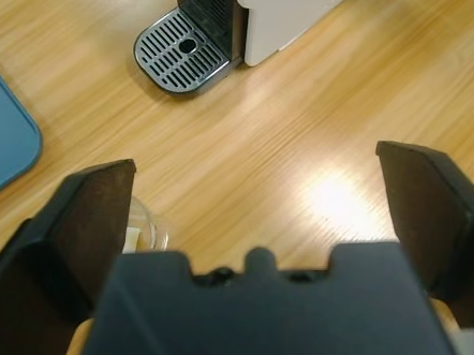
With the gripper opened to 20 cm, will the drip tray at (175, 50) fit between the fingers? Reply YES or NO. YES
